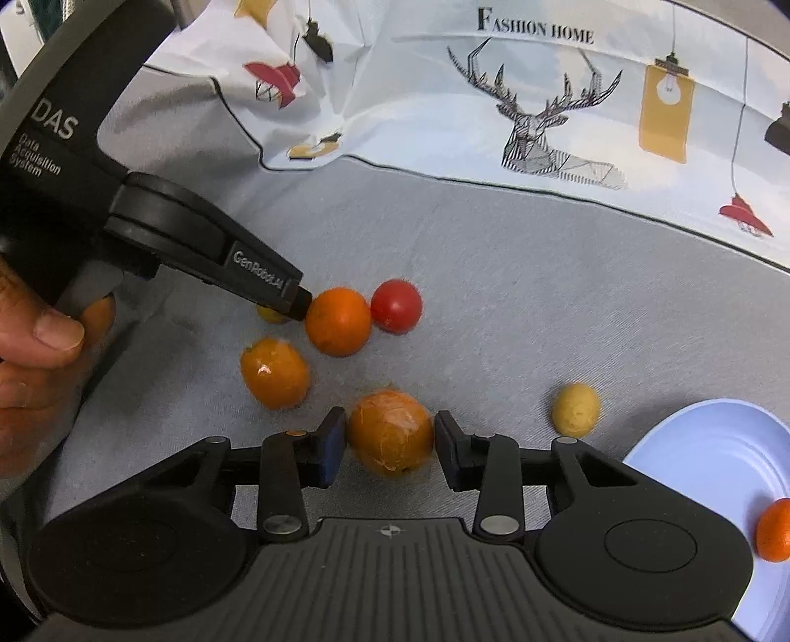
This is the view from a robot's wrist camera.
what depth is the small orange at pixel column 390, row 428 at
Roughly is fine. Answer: Somewhere near 13 cm.
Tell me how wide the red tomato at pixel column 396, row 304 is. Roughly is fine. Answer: About 3 cm, judging by the image.
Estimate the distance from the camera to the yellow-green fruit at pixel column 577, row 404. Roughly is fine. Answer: 17 cm from the camera.
